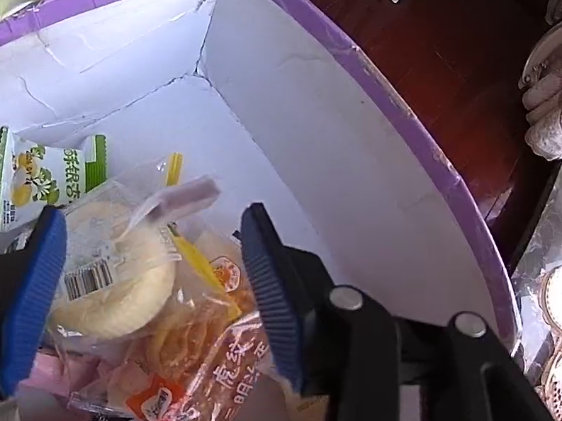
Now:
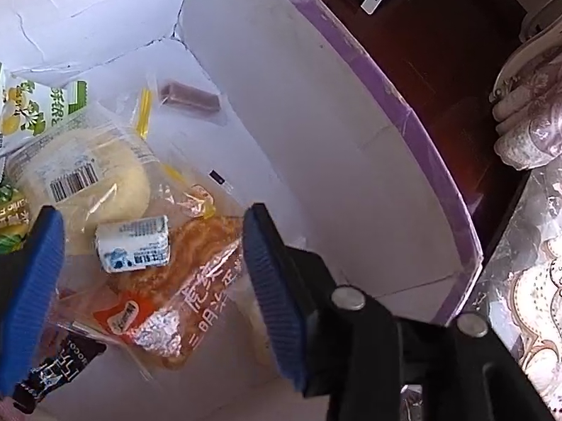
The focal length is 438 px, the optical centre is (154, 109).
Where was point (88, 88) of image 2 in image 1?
[107, 143]
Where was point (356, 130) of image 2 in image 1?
[399, 192]
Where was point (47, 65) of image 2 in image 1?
[59, 119]
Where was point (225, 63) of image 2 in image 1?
[254, 105]
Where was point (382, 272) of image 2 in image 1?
hidden
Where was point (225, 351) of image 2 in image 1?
[257, 410]
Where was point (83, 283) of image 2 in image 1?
[111, 362]
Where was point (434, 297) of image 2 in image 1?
hidden
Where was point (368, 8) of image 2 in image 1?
out of view
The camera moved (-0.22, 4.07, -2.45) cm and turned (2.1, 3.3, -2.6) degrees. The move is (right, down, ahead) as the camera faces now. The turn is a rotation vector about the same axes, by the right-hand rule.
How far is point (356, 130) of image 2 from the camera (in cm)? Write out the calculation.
Same point in image 1: (399, 192)
Lens distortion: too large to triangulate
Depth by eye ≈ 21.5 cm
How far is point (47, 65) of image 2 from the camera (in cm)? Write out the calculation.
Same point in image 1: (59, 119)
Lens distortion: small
With the camera's turn undone = (59, 119) rotated by (-2.1, -3.3, 2.6) degrees = (31, 130)
Disparity in y = 130 - 65 = 65 px
Pixels from centre = 130 - 109 = 21 px
Depth = (focal length · move down - pixels from centre · move ahead) / disparity = (438 · 4.07 - 21 · (-2.45)) / 65 = (1782.66 - (-51.45)) / 65 = 1834.11 / 65 = 28.2 cm
